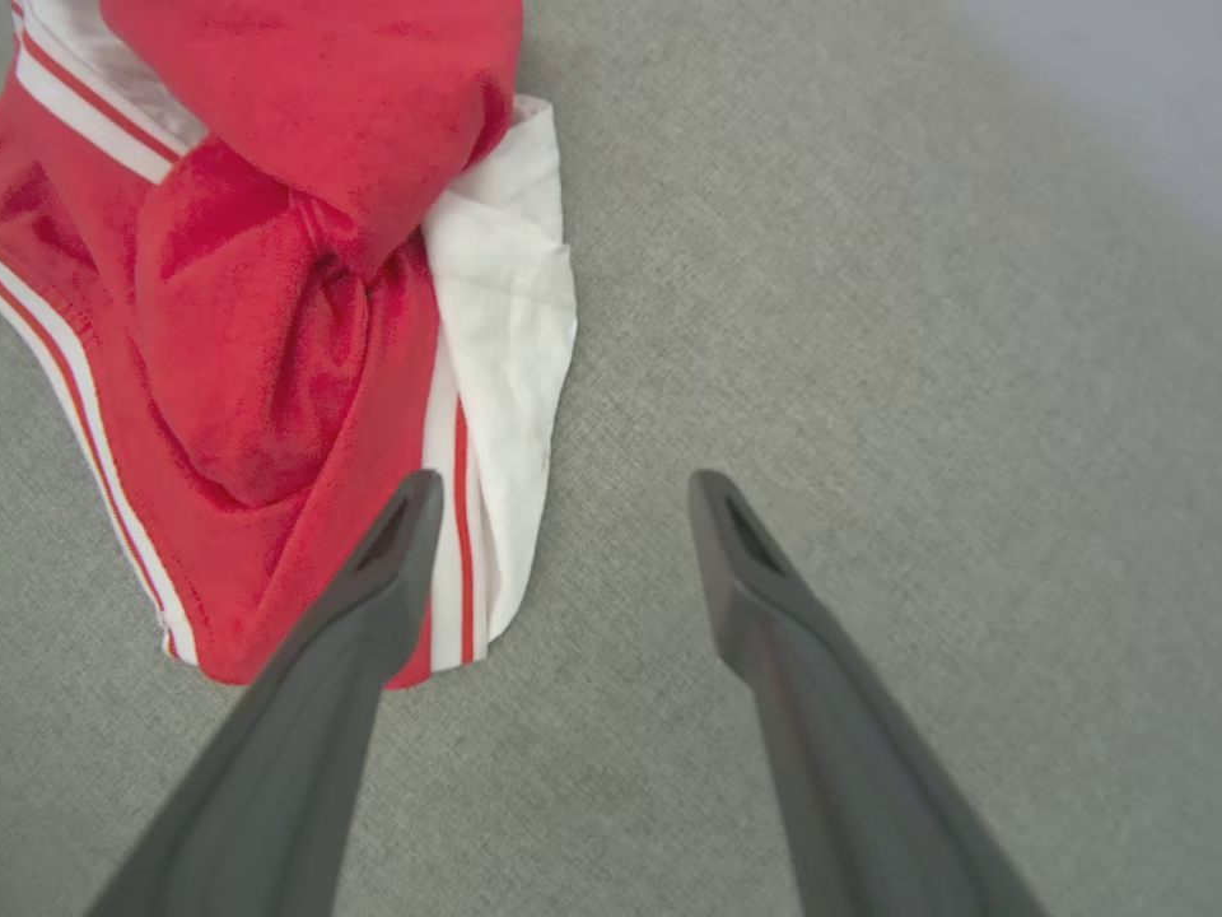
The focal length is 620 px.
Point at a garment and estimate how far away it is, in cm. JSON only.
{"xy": [298, 345], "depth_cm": 15.3}
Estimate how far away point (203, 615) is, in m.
0.170
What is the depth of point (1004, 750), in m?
0.196
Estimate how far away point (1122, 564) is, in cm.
20.9
